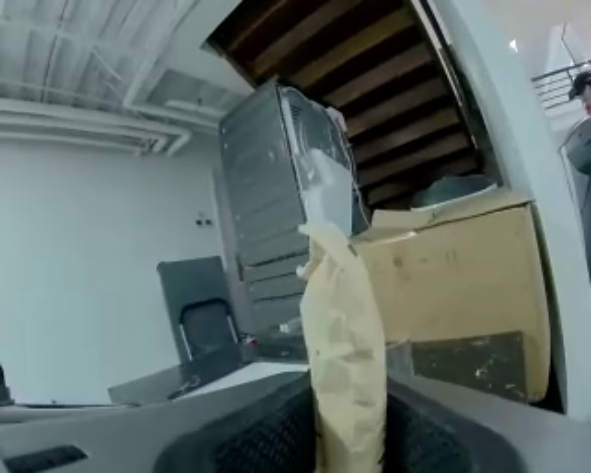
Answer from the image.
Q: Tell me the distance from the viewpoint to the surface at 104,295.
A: ~2.09 m
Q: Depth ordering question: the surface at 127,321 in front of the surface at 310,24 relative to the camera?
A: no
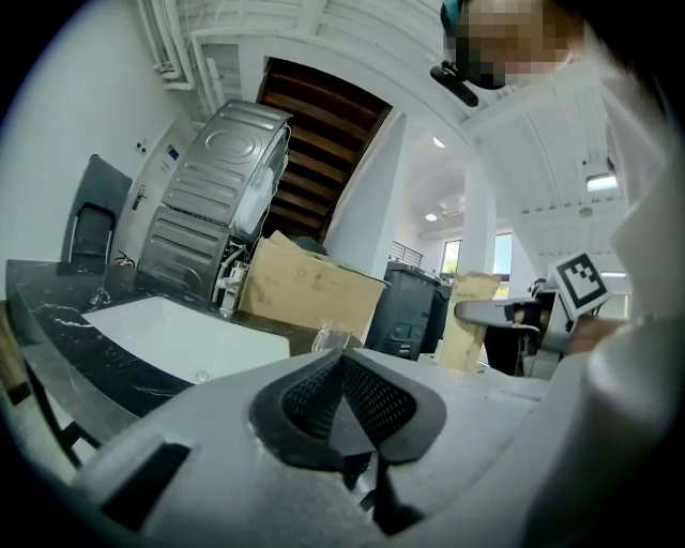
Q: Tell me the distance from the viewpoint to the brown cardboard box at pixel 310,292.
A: ~0.60 m
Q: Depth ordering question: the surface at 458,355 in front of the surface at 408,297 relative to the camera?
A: yes
